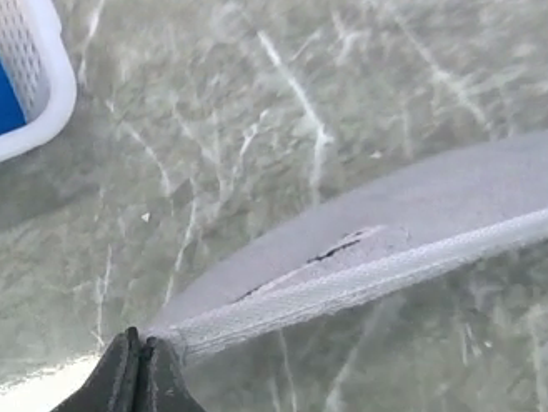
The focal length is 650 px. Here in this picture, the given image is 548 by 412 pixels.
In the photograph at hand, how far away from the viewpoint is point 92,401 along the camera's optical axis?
0.10m

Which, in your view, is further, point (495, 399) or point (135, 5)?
point (135, 5)

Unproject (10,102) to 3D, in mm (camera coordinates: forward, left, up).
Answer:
(389, 161, 64)

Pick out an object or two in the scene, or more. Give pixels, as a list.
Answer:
- towel (440,221)

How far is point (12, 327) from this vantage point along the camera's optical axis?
16.00 inches

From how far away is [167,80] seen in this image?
0.49 metres

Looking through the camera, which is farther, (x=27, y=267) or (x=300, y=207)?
(x=300, y=207)

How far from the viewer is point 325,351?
0.45m

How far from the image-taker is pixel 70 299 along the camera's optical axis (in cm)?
42.2

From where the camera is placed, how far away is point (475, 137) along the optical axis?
0.53 m

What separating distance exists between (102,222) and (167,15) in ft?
0.57

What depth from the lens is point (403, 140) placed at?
519 mm

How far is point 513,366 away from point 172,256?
0.830 feet

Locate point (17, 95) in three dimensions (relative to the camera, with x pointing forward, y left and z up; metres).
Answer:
(0.426, 0.172, 0.075)

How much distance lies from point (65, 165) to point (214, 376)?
18.0 centimetres

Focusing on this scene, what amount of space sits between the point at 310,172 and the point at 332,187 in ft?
0.06

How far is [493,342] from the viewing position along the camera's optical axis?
0.48m

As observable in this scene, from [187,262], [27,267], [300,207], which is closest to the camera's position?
[27,267]
